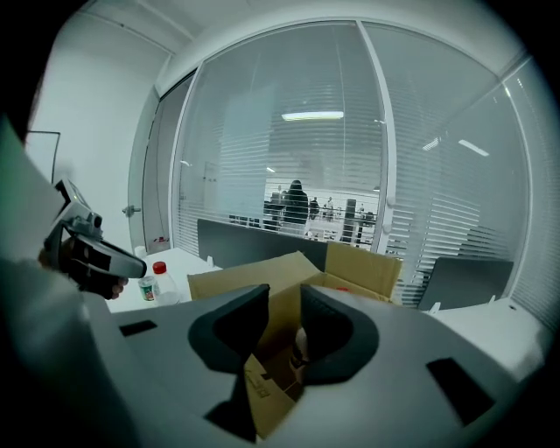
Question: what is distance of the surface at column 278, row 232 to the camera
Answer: 59.1 cm

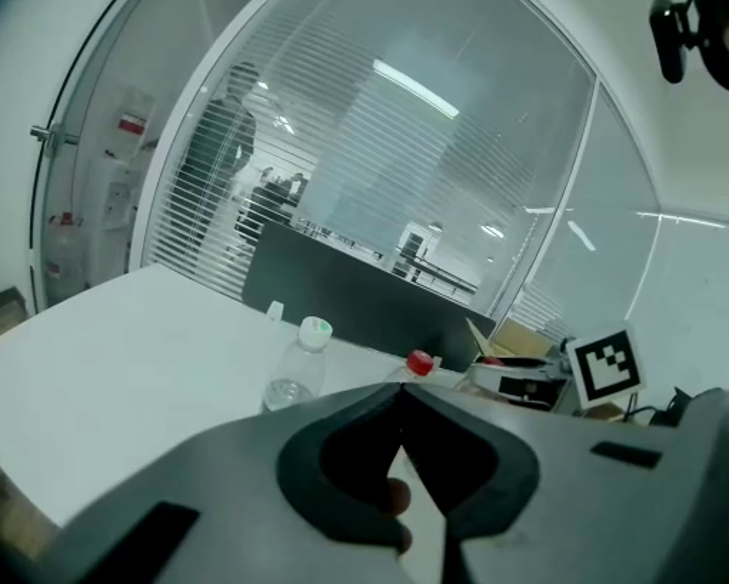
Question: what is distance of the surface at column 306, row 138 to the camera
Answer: 51.6 cm

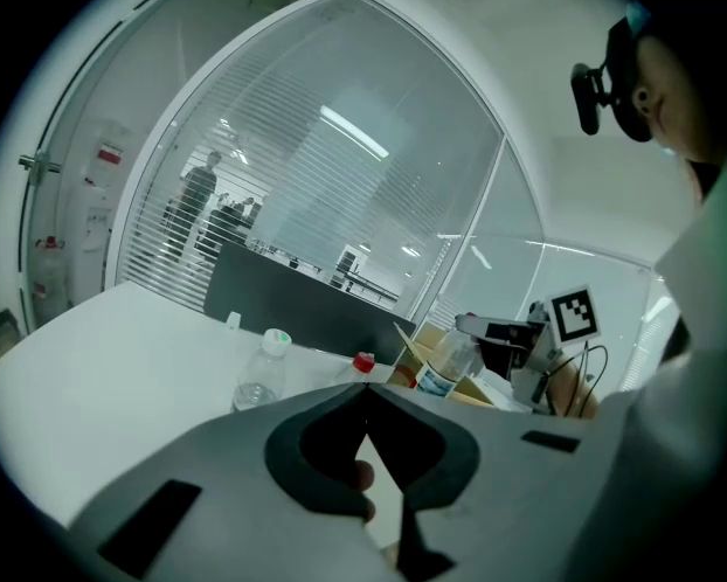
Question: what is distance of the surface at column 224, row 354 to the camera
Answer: 36.2 cm

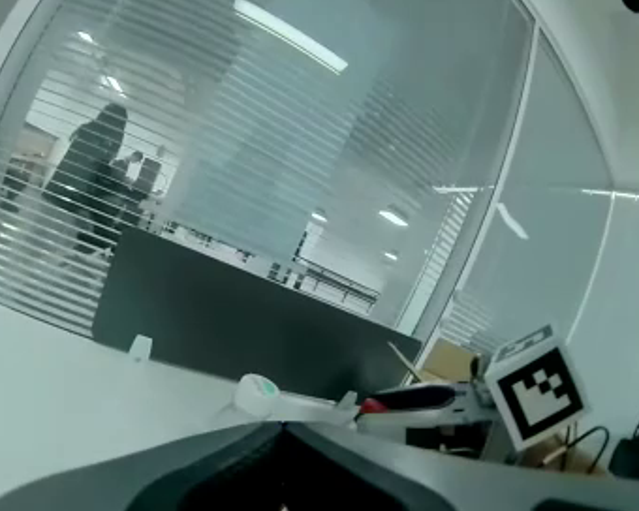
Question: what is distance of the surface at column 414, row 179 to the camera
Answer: 75.8 cm

